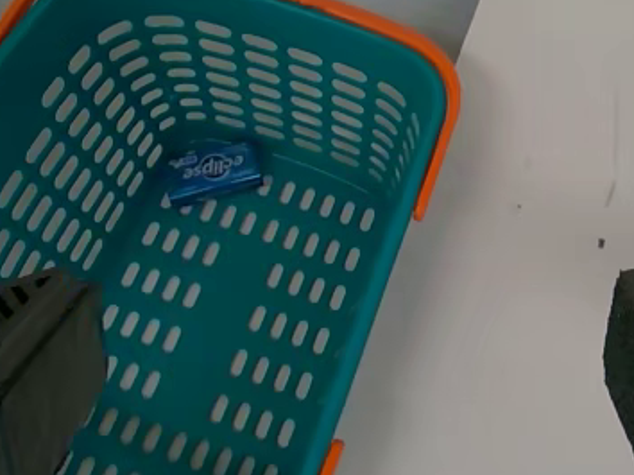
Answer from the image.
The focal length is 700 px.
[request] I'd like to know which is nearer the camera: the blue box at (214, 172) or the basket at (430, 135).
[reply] The basket
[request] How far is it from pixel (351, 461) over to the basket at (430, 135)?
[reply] 19.0 centimetres
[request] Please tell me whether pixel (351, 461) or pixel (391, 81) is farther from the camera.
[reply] Pixel (391, 81)
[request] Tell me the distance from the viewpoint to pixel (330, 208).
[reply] 60.5 centimetres
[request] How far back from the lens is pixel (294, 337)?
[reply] 56.8 centimetres
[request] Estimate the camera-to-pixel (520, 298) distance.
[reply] 42.3 centimetres
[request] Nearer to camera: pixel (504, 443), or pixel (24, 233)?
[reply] Pixel (504, 443)
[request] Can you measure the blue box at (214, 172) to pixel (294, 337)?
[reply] 15.2 centimetres
